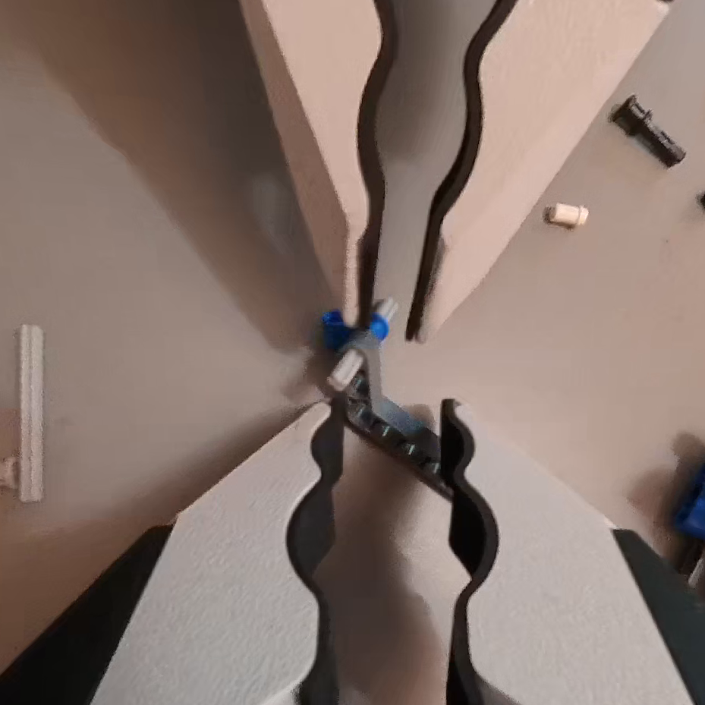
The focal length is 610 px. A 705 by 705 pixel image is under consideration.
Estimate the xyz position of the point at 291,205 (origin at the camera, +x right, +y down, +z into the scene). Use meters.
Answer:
(-0.015, -0.035, 0.168)

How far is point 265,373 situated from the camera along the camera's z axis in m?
0.156

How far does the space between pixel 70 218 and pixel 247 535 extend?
10.1 cm

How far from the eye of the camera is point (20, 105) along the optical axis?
6.31 inches

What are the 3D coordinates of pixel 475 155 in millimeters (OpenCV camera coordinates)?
(20, -30, 105)

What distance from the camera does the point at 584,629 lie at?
0.230ft

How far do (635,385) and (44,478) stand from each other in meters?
0.158

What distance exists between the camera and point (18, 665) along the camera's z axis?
6.9 centimetres

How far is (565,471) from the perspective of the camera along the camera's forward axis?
16.5cm

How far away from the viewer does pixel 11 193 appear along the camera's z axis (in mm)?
155

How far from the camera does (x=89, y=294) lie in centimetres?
15.2

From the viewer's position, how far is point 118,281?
0.507 feet

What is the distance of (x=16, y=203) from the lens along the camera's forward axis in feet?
0.507

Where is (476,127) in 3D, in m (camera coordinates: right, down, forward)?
(0.020, -0.034, 0.103)
